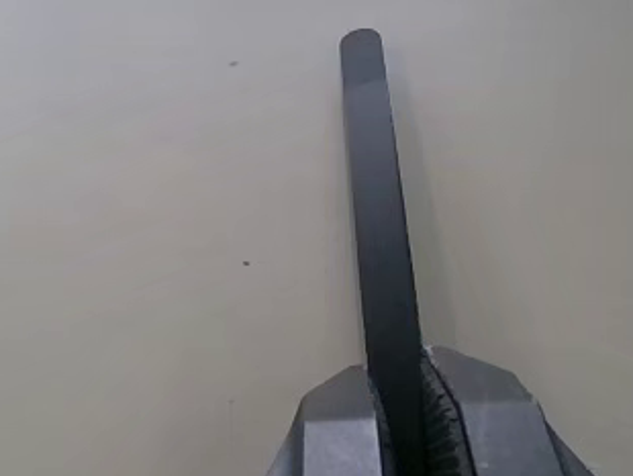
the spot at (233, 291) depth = 0.120m
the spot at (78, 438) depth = 0.106m
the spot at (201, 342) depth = 0.114m
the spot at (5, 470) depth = 0.104m
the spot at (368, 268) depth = 0.110m
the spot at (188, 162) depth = 0.140m
